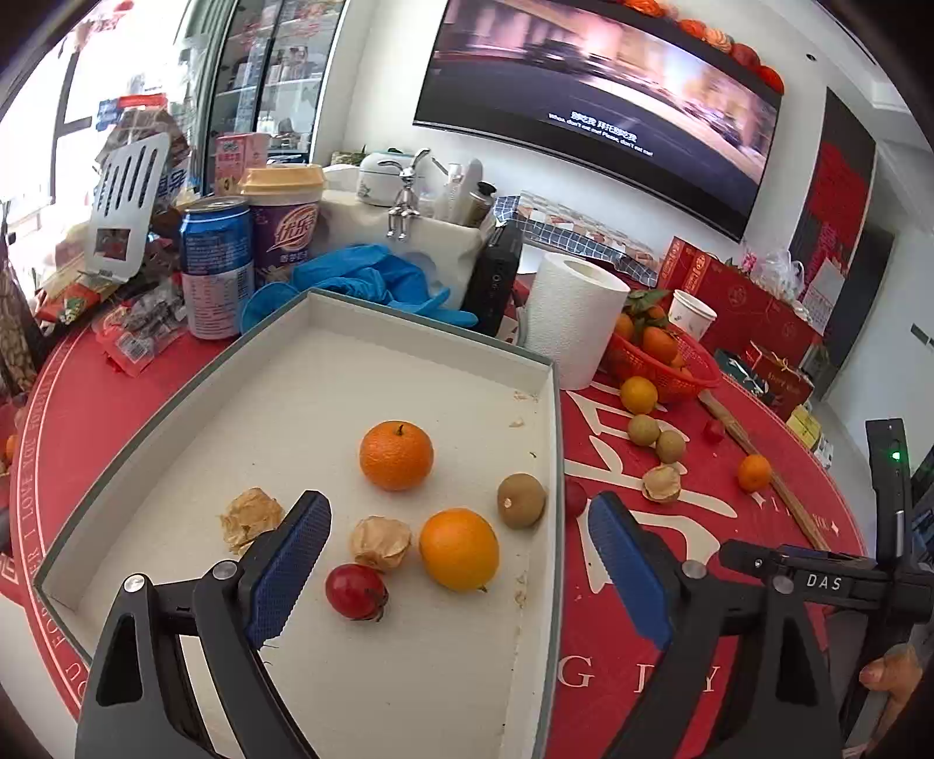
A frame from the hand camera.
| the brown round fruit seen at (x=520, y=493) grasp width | 0.025 metres. |
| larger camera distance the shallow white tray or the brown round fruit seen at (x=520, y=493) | The shallow white tray. |
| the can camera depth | 0.210 metres. |
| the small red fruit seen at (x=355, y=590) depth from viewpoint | 0.118 metres. |
